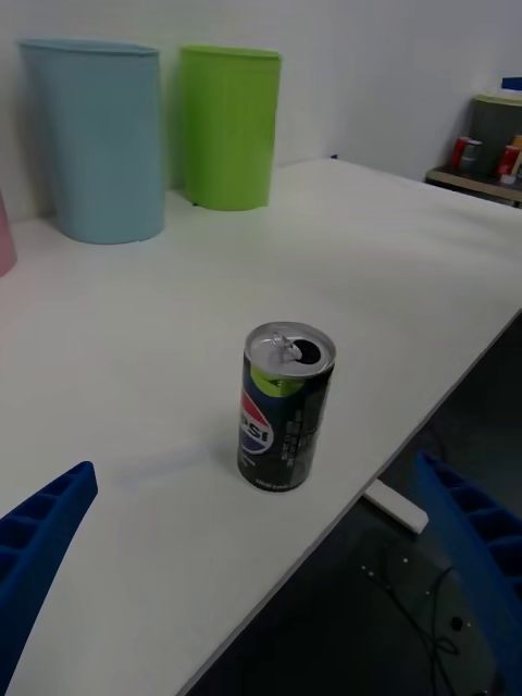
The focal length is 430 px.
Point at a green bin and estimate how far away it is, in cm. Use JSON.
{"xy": [227, 110], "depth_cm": 63.1}
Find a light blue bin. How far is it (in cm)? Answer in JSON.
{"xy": [100, 126], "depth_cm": 49.7}
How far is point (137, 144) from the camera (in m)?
0.53
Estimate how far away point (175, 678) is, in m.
0.20
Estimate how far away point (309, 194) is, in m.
0.83
